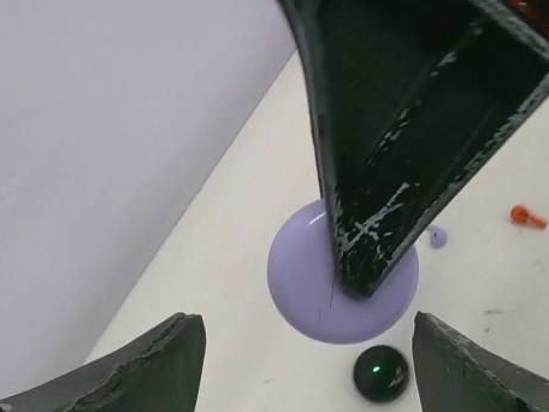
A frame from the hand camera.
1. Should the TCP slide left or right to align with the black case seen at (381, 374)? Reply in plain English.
right
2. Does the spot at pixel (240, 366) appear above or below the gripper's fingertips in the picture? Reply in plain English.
The spot at pixel (240, 366) appears below the gripper's fingertips in the picture.
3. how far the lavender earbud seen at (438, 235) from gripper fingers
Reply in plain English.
That's about 32.2 centimeters.
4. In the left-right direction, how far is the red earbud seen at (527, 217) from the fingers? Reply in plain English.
Looks like 19.1 centimeters right.
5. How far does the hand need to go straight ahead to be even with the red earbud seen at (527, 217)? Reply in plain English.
21.5 centimeters more.
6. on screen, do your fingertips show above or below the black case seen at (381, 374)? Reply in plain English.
The fingertips appear above the black case seen at (381, 374) in the photo.
